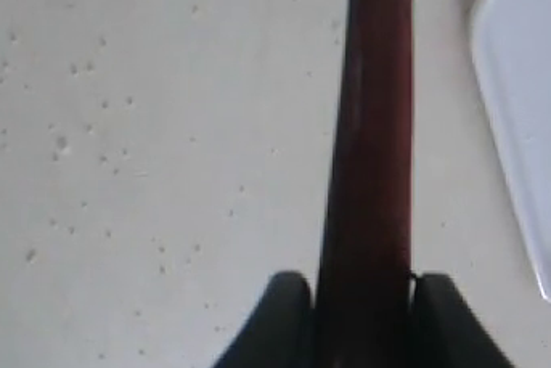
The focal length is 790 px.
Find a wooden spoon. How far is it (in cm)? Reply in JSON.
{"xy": [365, 249], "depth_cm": 10.7}
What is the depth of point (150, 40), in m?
0.27
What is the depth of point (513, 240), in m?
0.47
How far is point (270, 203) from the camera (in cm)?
33.5
